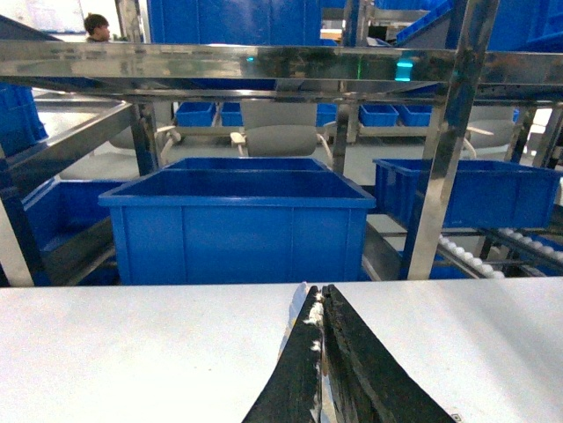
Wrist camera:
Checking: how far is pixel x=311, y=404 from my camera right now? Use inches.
2.4 inches.
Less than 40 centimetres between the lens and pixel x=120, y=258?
No.
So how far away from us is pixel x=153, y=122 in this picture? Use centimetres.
111.0 centimetres.
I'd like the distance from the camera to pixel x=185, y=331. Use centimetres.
48.3 centimetres.
